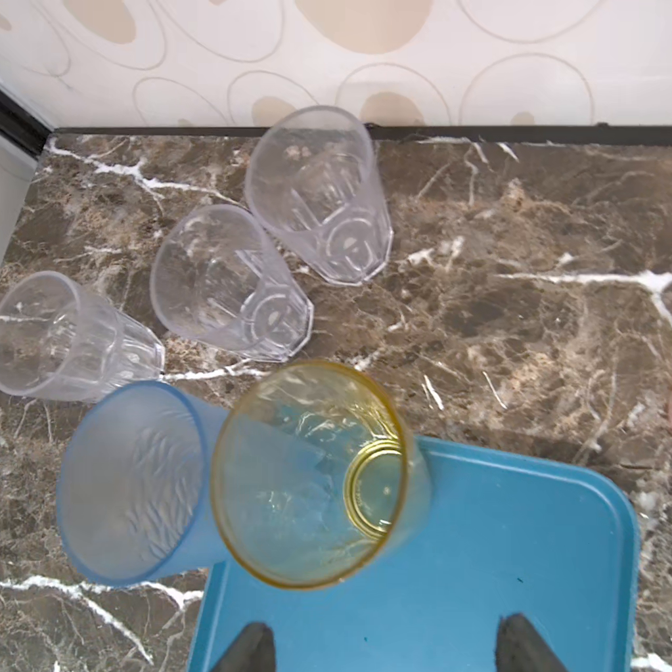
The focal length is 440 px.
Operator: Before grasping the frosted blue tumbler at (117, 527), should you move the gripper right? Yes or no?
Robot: No
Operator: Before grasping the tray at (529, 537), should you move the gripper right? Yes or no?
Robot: Yes
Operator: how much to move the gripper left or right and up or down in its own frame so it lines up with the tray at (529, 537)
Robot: 3.6 inches to the right and 4.4 inches down
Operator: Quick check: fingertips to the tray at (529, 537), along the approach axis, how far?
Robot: Approximately 5.7 inches
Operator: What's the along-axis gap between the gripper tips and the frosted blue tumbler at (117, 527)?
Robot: Approximately 4.0 inches
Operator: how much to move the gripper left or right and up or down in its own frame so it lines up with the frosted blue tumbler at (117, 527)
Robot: 5.0 inches to the left and 2.4 inches down
